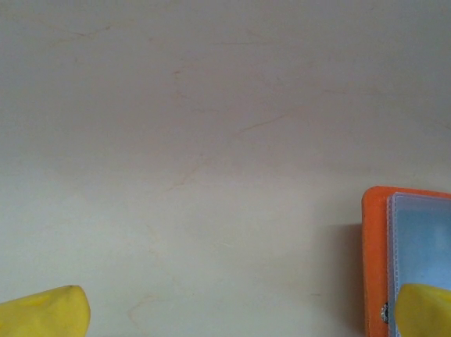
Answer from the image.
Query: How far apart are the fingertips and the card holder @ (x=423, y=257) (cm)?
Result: The fingertips are 8.4cm from the card holder @ (x=423, y=257).
